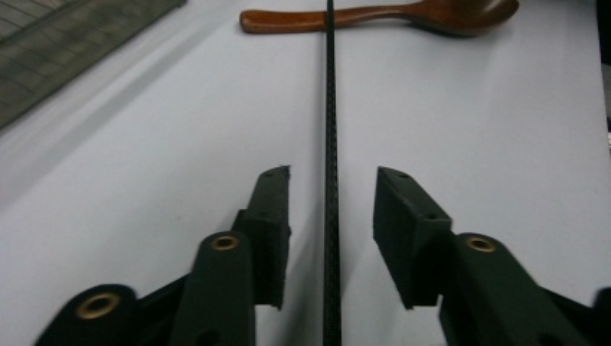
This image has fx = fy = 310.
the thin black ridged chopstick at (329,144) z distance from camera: 14.8 centimeters
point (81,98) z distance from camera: 15.1 centimeters
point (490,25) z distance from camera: 19.8 centimeters
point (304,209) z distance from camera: 13.1 centimeters
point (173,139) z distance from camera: 14.4 centimeters
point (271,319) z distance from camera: 10.8 centimeters
